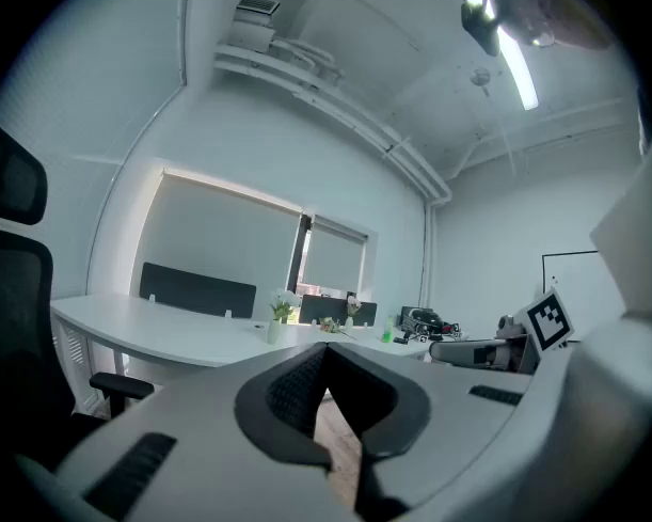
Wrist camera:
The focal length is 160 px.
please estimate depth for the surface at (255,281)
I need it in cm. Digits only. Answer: 118.8
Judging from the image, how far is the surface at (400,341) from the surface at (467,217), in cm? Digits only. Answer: 211.9
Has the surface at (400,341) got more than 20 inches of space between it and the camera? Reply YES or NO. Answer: YES.
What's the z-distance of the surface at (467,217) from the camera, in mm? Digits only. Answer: 1865
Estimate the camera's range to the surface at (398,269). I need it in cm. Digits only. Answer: 182.6
